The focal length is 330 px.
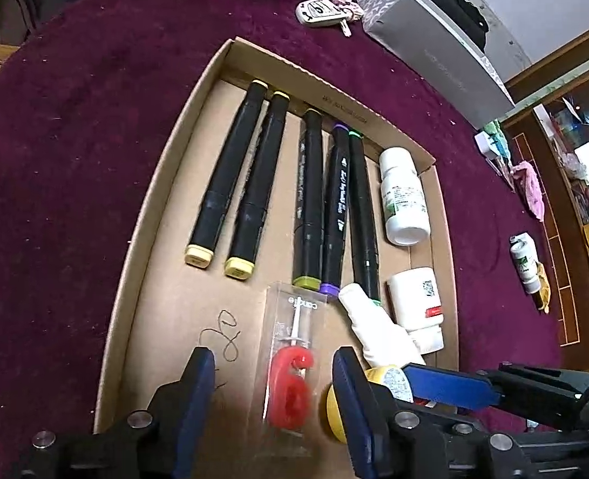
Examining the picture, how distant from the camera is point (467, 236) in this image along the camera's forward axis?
1.153 feet

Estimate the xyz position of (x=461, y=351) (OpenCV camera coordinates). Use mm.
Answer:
(159, 101, 270)

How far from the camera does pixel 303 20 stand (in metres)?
0.324

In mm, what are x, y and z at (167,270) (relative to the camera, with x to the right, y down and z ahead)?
(-61, 14, 150)

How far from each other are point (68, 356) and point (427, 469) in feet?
0.441

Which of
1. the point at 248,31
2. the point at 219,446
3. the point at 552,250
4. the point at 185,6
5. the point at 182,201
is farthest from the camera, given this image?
the point at 552,250

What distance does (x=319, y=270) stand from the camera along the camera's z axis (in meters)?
0.181

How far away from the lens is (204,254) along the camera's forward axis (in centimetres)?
14.9

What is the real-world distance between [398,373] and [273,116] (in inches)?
6.95

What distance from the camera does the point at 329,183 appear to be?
0.221 m

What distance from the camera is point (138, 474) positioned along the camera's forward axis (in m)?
0.050

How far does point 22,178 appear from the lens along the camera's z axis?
117mm

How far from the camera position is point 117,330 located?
0.336 ft

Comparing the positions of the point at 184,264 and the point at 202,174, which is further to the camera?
the point at 202,174

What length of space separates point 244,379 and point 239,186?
0.347ft

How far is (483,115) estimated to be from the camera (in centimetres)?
50.0

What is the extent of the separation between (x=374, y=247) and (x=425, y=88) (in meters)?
0.376

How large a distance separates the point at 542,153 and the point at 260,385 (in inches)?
60.61

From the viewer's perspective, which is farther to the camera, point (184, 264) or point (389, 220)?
point (389, 220)

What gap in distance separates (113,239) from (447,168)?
1.267 ft

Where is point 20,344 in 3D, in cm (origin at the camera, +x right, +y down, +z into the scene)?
(-11.3, 4.0, 9.6)

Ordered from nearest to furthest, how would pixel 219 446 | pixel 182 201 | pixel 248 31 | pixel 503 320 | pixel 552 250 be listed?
pixel 219 446, pixel 182 201, pixel 248 31, pixel 503 320, pixel 552 250

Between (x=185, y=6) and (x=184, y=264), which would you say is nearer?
(x=184, y=264)
